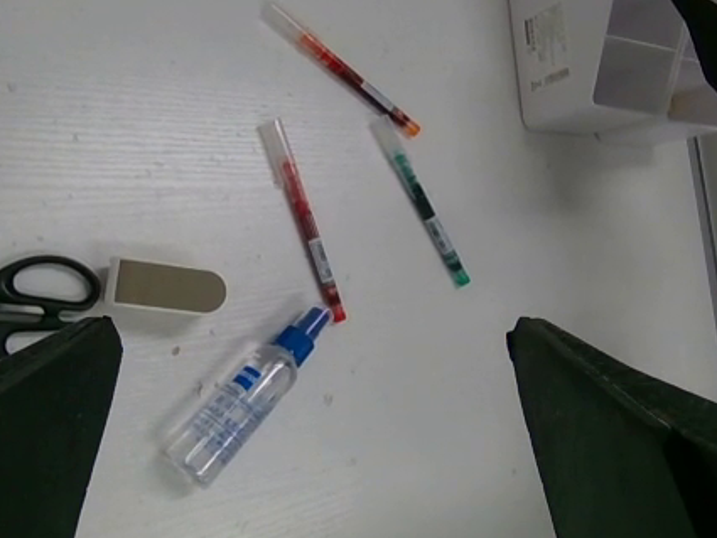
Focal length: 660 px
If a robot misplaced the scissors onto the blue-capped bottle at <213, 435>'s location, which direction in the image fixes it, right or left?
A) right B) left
B)
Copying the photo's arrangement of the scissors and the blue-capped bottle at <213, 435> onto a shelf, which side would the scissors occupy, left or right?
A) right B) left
B)
